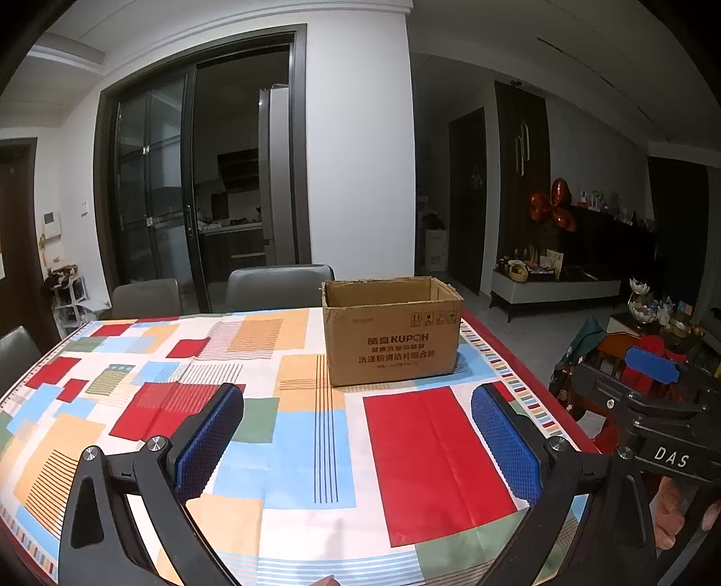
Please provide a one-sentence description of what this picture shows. An open cardboard box stands on a dining table covered with a colourful patchwork-patterned cloth, with gripper jaws in the foreground and a dimly lit home interior behind.
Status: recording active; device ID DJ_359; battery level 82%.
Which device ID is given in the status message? The device ID is DJ_359.
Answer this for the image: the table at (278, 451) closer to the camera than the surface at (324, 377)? Yes.
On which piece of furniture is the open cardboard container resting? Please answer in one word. Table
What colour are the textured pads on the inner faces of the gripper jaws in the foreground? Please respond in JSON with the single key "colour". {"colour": "blue"}
